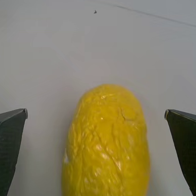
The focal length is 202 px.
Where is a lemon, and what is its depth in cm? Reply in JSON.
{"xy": [107, 150], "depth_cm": 8.8}
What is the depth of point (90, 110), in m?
0.102
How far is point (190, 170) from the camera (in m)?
0.078
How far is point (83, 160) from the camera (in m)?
0.088
